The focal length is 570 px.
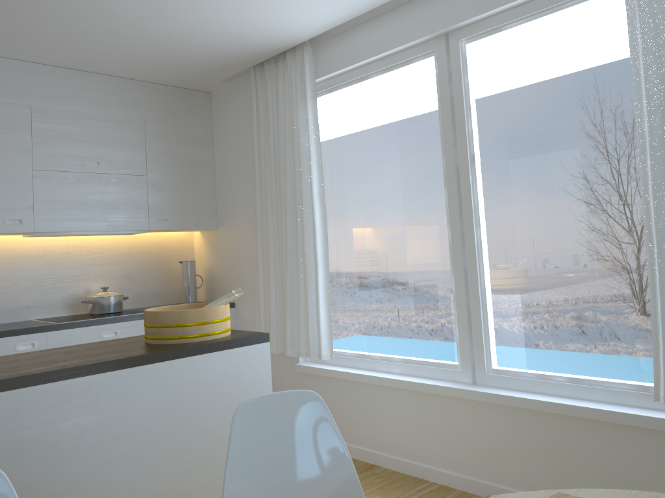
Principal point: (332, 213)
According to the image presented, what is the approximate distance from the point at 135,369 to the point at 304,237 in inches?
71.3

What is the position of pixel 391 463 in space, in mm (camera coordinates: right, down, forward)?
(348, 1470, 3368)

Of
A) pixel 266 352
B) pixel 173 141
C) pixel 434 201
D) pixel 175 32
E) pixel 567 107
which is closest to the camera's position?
pixel 266 352

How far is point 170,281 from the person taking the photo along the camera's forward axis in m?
4.84

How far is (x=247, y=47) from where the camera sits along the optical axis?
3853mm

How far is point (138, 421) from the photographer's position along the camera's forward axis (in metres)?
2.12

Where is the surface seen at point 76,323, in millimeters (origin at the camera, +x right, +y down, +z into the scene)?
(-1659, 716, 3722)

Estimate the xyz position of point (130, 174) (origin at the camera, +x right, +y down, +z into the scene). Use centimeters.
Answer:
(-150, -29, 428)

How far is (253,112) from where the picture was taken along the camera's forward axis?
4.26m

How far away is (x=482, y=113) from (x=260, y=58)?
1756mm

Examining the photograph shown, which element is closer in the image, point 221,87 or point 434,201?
point 434,201

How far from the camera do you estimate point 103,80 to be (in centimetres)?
421

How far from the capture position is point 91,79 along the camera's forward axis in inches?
163

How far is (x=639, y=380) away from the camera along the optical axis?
249cm

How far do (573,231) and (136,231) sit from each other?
3.05 meters

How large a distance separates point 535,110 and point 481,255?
79cm

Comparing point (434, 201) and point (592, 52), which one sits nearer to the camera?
point (592, 52)

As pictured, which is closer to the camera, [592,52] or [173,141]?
[592,52]

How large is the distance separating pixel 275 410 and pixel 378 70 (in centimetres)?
246

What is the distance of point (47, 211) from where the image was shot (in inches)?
152

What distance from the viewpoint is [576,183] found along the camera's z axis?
8.84 ft

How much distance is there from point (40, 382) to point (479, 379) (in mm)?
2095

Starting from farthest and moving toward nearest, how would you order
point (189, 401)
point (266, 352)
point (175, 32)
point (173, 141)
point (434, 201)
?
point (173, 141) → point (175, 32) → point (434, 201) → point (266, 352) → point (189, 401)
